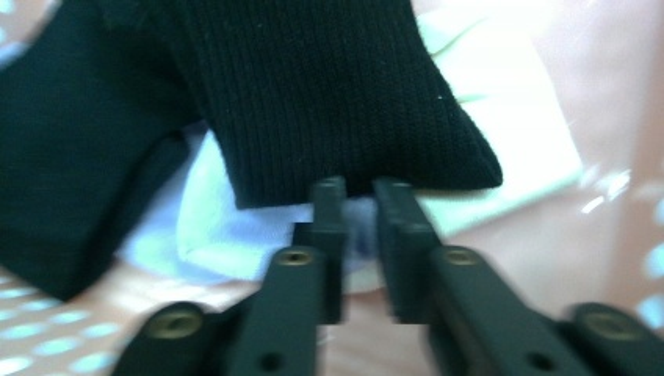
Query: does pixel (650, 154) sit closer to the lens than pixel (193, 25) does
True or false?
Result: False
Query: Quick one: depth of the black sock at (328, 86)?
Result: 93 mm
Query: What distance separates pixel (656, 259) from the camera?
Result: 110 mm
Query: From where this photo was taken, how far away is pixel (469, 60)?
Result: 124 mm
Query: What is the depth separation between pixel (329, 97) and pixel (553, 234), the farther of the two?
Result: 23 mm
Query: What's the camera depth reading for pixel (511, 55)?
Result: 122 mm
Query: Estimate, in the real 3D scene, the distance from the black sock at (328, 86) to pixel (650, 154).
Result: 111 mm
